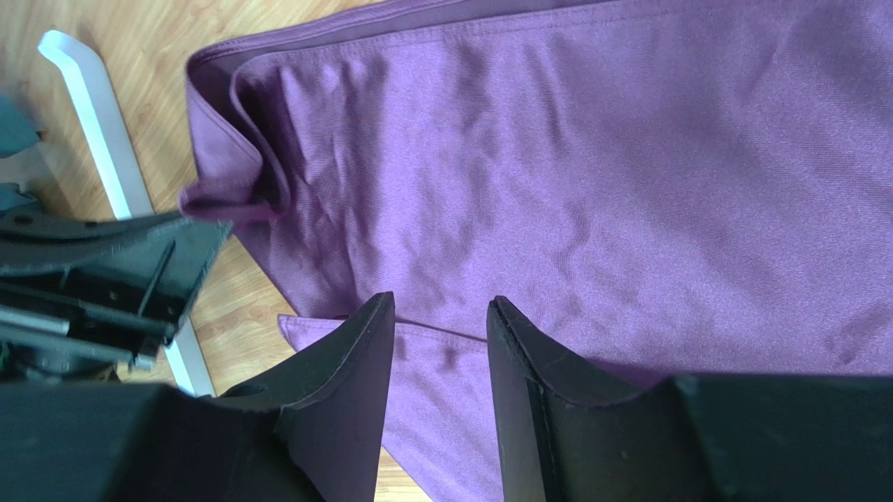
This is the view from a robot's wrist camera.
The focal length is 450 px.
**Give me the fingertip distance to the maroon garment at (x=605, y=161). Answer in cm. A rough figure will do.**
9 cm.

